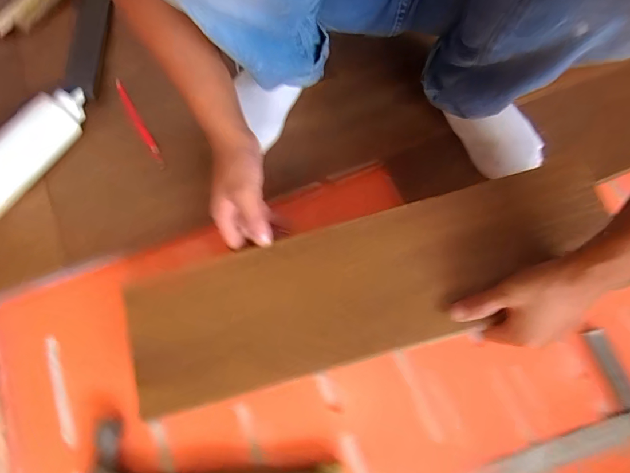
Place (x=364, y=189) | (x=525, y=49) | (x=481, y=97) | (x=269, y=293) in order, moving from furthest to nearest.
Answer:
(x=364, y=189) > (x=269, y=293) > (x=481, y=97) > (x=525, y=49)

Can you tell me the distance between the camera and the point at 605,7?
241mm

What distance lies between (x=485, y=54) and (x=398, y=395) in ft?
1.286

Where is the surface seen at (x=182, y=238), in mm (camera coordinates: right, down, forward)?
(-190, 3, 567)

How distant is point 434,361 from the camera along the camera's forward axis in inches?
20.63

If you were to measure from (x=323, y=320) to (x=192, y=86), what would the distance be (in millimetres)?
298

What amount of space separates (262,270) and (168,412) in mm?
185

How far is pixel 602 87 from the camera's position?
590mm

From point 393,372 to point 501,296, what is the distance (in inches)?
7.24

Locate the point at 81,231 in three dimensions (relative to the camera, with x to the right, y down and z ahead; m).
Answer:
(-0.313, -0.007, 0.523)

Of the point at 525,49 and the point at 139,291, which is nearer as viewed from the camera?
the point at 525,49

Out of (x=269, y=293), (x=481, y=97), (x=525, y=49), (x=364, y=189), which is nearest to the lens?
(x=525, y=49)

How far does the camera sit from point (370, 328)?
1.506ft

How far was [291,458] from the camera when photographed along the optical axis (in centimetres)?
46.1

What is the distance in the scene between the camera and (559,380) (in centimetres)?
50.9

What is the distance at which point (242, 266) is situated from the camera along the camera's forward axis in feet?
1.607

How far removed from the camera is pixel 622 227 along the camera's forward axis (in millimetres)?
377

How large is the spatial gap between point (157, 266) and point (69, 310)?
120mm

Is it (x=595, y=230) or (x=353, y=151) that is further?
(x=353, y=151)

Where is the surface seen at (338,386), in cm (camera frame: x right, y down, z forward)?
(2.8, 18.9, 51.2)

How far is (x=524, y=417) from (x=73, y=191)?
650 mm

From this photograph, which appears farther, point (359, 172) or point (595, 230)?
point (359, 172)

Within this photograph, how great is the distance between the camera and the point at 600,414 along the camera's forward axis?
1.657ft
